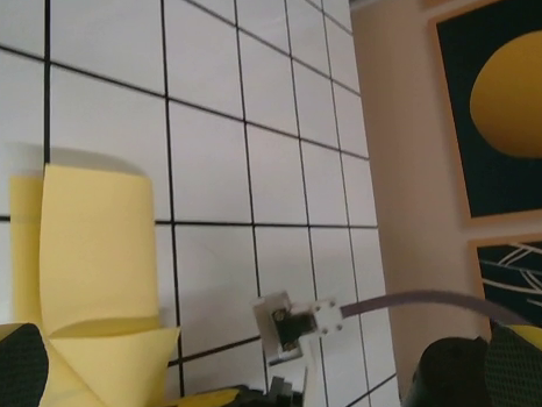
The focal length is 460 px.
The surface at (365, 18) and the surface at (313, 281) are 50.5 cm apart.
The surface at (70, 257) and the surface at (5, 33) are 13.9 cm apart.
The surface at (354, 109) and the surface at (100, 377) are 50.9 cm apart.
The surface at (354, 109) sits 66.9 cm from the camera.
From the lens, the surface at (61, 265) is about 27.1 cm away.
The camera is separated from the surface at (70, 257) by 27.7 cm.
